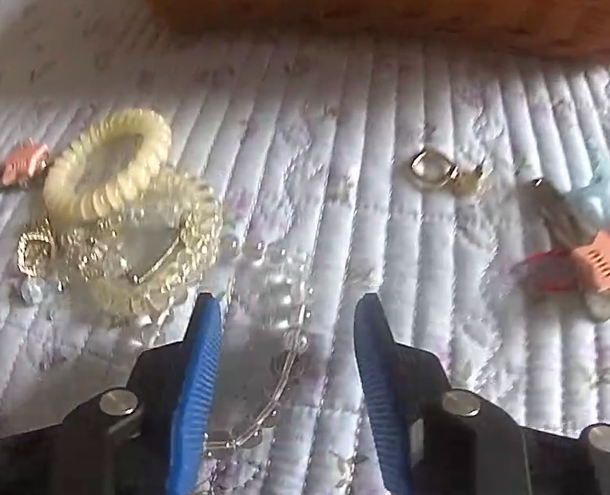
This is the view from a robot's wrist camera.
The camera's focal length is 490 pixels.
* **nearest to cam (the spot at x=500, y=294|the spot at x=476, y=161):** The spot at x=500, y=294
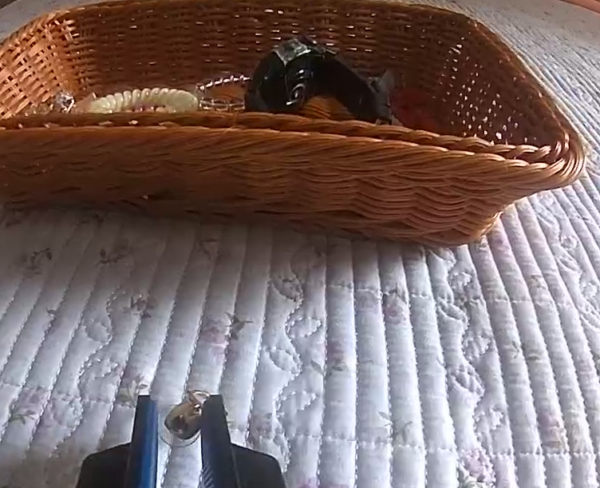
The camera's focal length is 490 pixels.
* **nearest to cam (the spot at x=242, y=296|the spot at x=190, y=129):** The spot at x=190, y=129
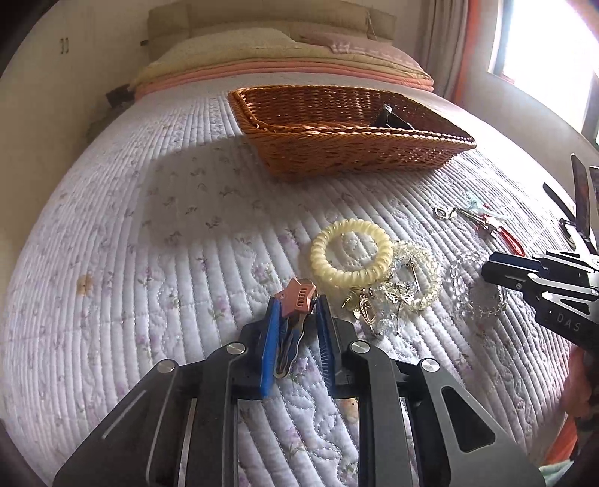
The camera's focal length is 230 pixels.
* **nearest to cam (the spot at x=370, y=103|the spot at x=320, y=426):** The spot at x=320, y=426
